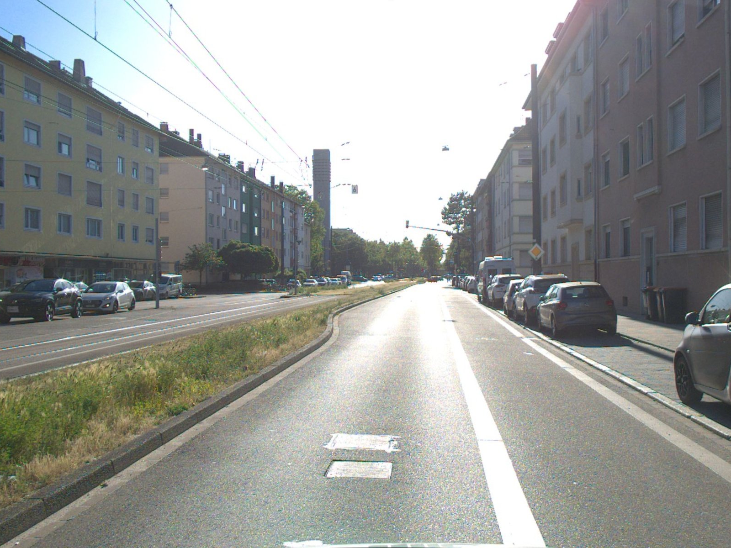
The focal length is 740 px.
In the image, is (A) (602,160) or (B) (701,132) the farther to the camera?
(A) (602,160)

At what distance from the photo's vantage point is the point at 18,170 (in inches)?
1942

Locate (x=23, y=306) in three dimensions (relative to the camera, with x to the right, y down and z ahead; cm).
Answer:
(-1271, 114, 2788)

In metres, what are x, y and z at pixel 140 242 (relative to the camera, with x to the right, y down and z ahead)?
(-20.93, -2.80, 69.17)

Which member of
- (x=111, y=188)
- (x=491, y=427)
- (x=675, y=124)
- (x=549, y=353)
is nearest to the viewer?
(x=491, y=427)

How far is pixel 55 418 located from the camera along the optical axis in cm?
661

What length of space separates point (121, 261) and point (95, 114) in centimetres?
1181

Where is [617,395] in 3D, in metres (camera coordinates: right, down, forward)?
(3.50, 1.61, 10.17)

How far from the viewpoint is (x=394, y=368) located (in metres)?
12.5

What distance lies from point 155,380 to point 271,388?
1913 mm

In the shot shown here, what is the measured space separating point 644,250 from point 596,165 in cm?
847

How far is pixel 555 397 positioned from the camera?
9858mm

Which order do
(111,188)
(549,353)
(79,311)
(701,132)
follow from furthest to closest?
(111,188) > (79,311) > (701,132) > (549,353)

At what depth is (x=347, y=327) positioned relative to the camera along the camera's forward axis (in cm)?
2170

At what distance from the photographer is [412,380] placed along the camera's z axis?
1116cm

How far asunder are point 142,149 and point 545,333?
5620 centimetres

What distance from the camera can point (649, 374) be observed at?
11970mm

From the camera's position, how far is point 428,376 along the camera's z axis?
11.7m

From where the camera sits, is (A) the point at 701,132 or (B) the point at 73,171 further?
(B) the point at 73,171

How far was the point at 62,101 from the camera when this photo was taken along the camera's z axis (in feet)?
181

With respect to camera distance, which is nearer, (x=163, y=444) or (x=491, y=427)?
(x=163, y=444)

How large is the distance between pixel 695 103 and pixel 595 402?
15069mm

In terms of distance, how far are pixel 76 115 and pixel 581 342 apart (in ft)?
163
